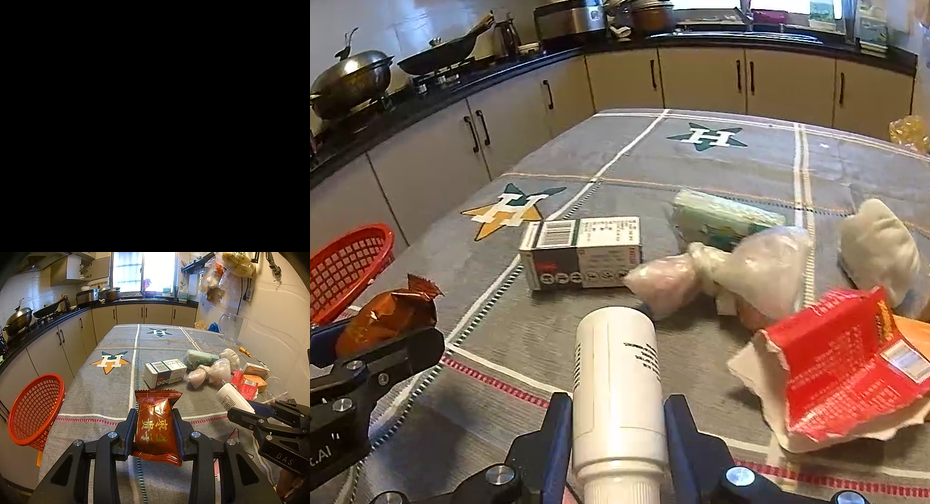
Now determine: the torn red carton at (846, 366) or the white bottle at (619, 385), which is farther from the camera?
It's the torn red carton.
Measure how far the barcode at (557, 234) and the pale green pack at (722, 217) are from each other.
Close to 0.104 m.
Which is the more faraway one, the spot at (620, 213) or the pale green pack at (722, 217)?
It's the spot at (620, 213).
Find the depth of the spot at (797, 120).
I'd estimate 1.342 m.
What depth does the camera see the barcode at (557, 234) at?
0.239 m from the camera.
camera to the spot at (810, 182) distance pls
Its depth is about 0.347 m.
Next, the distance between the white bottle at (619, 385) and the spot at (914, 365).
Close to 0.146 m.
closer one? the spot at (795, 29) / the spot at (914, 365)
Should be the spot at (914, 365).
